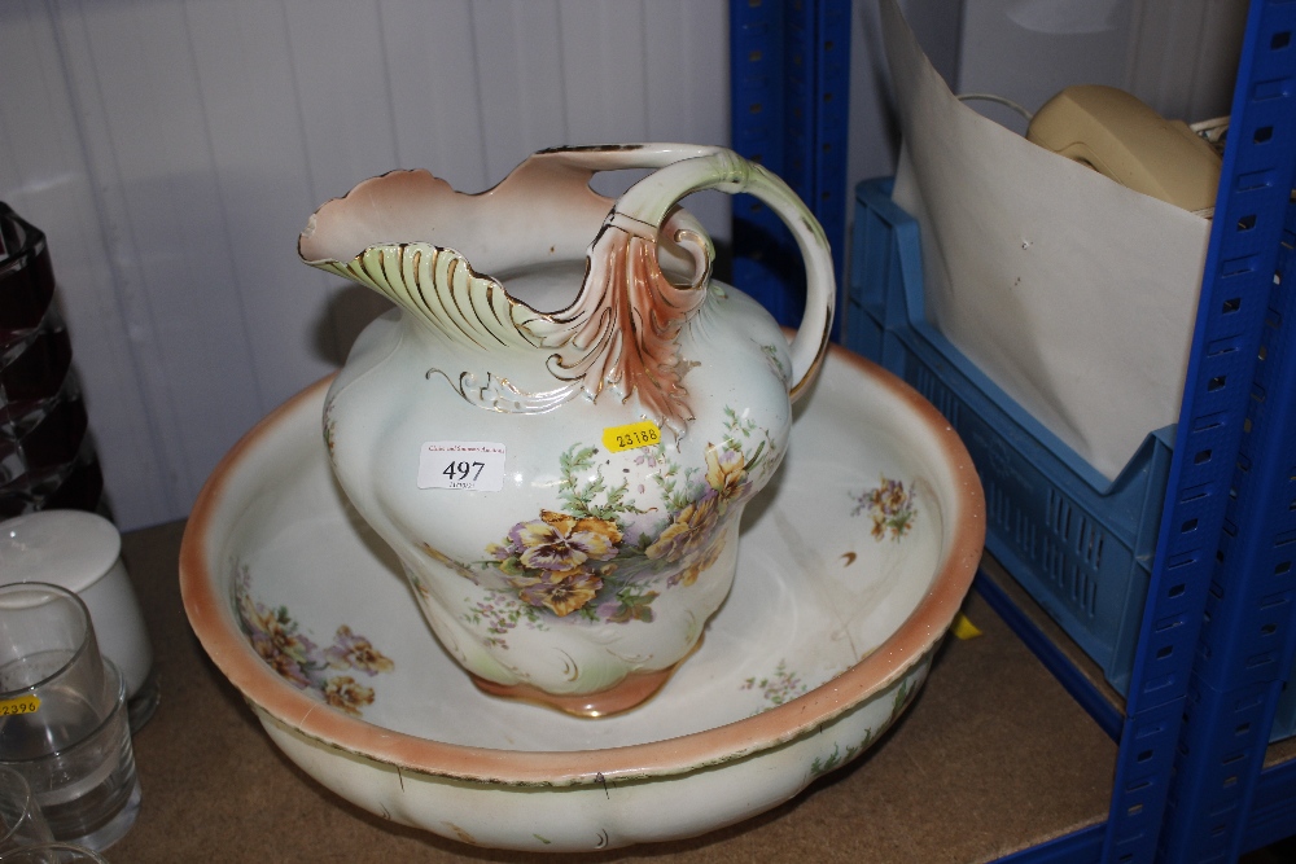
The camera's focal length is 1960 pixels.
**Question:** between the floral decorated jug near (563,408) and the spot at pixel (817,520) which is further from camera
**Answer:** the spot at pixel (817,520)

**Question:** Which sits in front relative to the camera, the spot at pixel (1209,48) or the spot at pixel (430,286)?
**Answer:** the spot at pixel (430,286)

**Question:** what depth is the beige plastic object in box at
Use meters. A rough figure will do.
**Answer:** approximately 1.04 metres

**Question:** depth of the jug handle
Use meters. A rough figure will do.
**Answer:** approximately 0.92 metres

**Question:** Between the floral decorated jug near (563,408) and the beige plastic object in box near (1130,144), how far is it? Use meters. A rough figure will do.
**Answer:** approximately 0.35 metres

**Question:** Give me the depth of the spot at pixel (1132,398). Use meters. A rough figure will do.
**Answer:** approximately 1.00 metres

